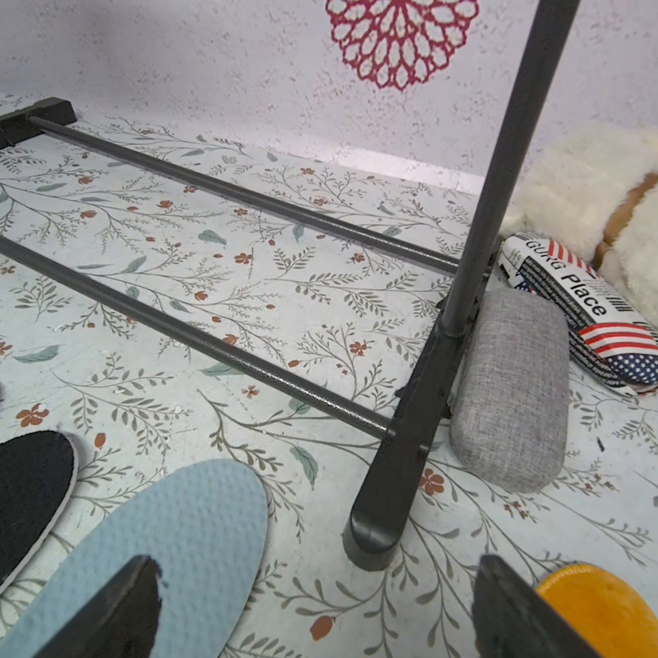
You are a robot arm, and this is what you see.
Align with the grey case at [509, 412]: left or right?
The grey case at [509, 412]? right.
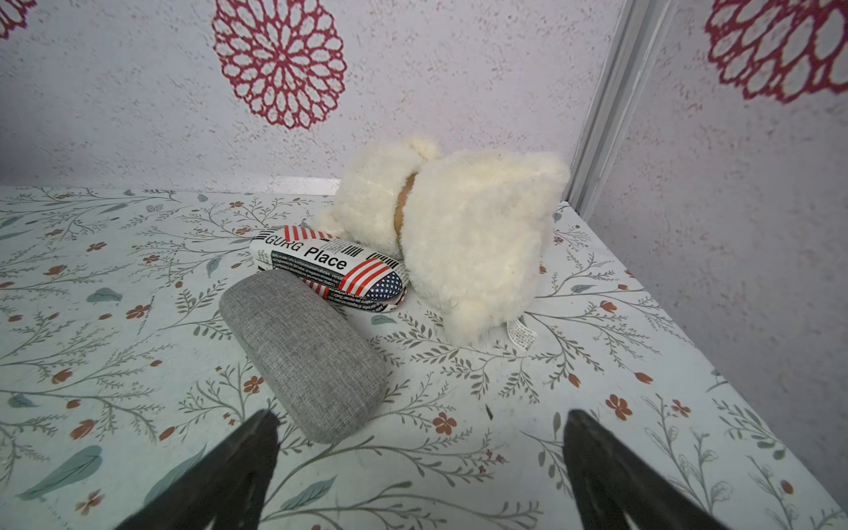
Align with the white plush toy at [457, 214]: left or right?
The white plush toy at [457, 214]? right.
